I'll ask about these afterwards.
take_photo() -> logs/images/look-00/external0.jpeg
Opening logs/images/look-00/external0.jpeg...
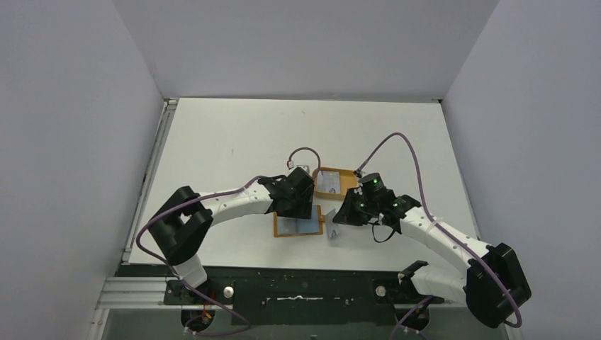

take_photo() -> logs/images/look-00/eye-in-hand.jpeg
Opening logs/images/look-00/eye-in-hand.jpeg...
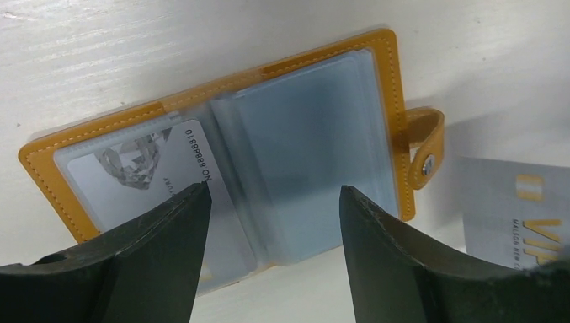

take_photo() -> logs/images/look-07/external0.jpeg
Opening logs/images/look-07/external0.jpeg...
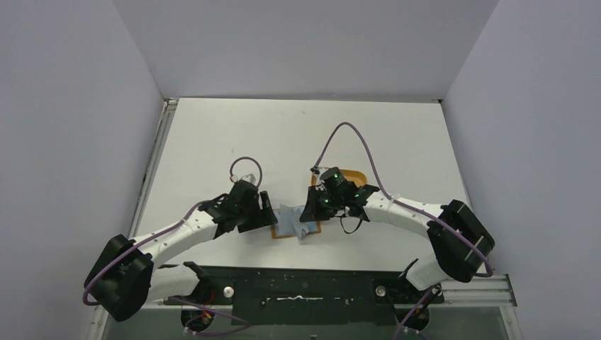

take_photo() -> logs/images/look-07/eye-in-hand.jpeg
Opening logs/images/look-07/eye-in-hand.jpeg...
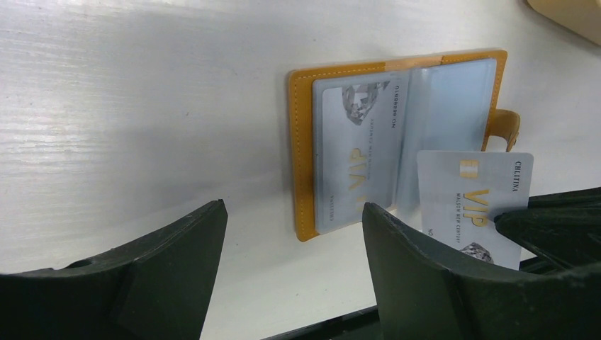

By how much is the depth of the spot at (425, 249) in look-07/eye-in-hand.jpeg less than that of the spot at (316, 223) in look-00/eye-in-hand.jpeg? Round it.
9 centimetres
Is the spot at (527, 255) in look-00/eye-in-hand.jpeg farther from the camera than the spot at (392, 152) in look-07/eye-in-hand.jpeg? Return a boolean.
False
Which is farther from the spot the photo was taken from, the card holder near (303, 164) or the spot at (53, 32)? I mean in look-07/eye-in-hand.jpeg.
The card holder near (303, 164)
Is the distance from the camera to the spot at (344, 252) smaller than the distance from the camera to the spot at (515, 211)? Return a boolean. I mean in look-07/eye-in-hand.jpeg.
False
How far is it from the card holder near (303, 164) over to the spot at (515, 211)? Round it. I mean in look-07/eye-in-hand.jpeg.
12 centimetres
